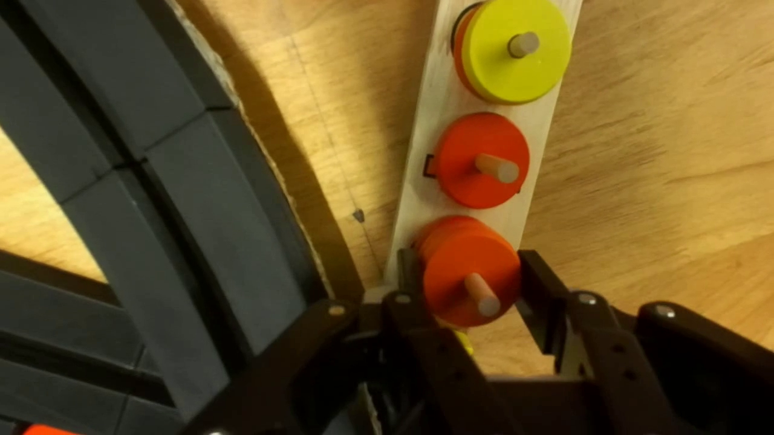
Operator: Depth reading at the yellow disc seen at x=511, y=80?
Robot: 14.9 cm
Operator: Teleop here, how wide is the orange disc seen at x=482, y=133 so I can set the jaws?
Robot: 3.5 cm
